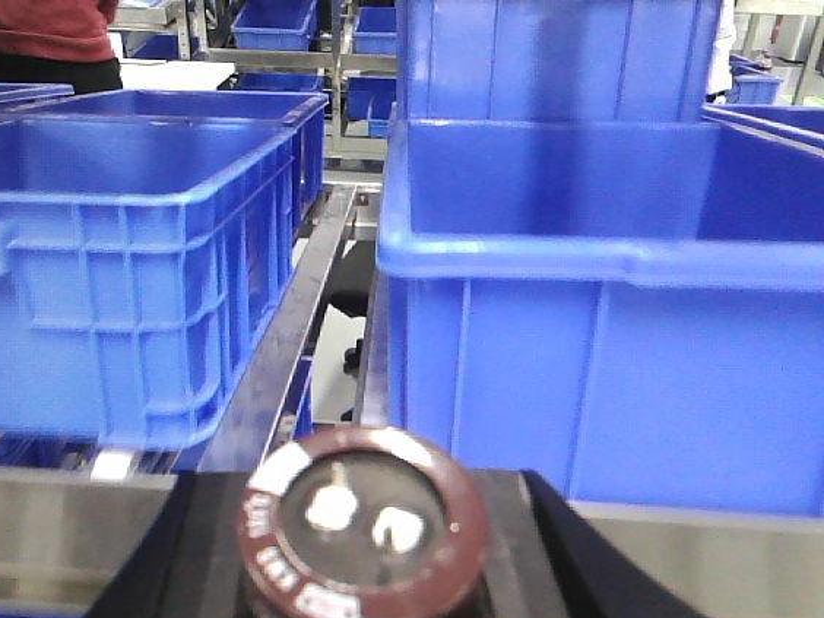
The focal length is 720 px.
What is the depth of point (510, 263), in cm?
33.0
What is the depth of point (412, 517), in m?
0.088
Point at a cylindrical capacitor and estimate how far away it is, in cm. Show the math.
Location: (364, 519)
Opposite edges: (244, 564), (482, 564)
Size in pixels = 482 - 244 = 238 px
Real size ≈ 2.7 cm
Depth = focal length · real size / size in pixels = 720 · 2.7 / 238 = 8.2 cm
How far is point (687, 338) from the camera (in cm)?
35.6
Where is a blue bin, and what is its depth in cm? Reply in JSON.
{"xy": [88, 271], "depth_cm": 41.1}
